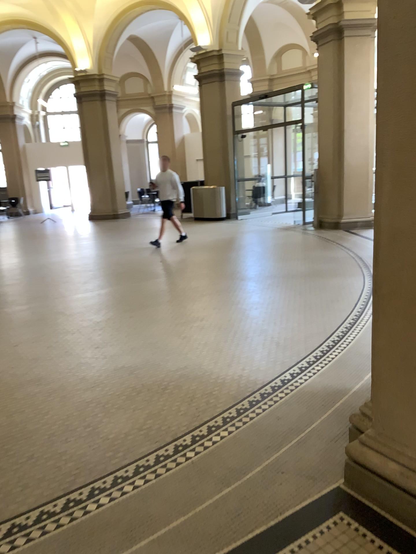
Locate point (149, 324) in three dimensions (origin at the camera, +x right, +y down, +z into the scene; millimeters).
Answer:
(-583, 484, 4559)

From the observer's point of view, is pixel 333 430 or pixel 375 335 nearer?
pixel 375 335

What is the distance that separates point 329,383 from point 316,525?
4.29 feet

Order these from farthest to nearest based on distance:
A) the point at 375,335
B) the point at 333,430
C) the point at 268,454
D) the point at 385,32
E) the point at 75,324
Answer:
the point at 75,324 → the point at 333,430 → the point at 268,454 → the point at 375,335 → the point at 385,32

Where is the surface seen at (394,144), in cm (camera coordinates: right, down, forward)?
(69, -48, 172)

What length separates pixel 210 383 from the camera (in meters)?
3.25

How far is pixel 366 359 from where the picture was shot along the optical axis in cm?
346

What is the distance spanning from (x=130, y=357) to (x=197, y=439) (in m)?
1.39

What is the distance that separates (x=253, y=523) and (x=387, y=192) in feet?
4.75

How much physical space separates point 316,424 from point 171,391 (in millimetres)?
1002

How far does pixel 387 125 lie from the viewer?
5.68 ft

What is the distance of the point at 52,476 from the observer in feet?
7.60

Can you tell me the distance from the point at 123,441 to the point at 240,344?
5.20 feet

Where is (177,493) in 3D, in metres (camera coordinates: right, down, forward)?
(-0.14, 1.00, 2.13)

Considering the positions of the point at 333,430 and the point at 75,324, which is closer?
the point at 333,430

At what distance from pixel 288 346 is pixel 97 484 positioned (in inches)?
79.5

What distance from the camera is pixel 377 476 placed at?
6.44 feet

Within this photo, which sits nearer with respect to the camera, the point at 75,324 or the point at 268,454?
the point at 268,454

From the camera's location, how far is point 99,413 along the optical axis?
2.91 m

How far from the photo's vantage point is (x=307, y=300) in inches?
192

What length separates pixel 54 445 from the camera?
2.58 m

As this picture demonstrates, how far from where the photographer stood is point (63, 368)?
3645 millimetres

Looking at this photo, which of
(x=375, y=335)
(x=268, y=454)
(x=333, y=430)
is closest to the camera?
(x=375, y=335)
